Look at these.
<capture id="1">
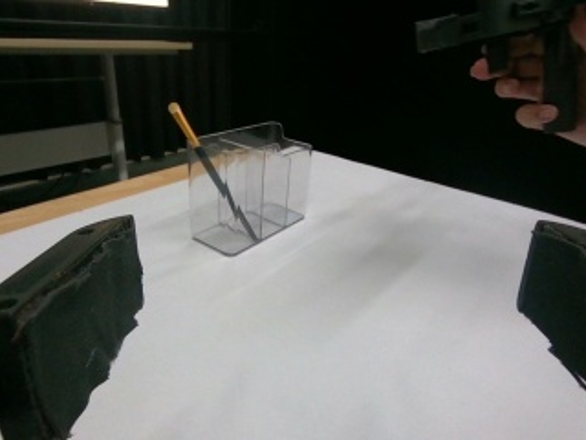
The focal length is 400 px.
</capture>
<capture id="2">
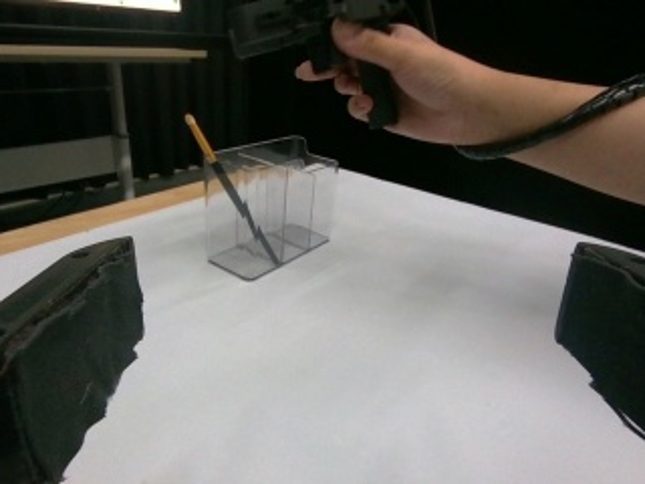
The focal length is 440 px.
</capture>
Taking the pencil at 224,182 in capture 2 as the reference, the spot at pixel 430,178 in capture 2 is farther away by 94.8 cm.
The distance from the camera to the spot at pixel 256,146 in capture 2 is 42.1 cm.
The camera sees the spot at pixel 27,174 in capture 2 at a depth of 158.4 cm.
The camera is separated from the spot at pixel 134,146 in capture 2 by 237.0 cm.
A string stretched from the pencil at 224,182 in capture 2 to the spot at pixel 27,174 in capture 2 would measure 160.3 cm.
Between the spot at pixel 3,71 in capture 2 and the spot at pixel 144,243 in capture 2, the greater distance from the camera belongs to the spot at pixel 3,71 in capture 2.
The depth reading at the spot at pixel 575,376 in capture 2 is 31.0 cm.
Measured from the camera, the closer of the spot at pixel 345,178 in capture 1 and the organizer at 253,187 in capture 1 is the organizer at 253,187 in capture 1.
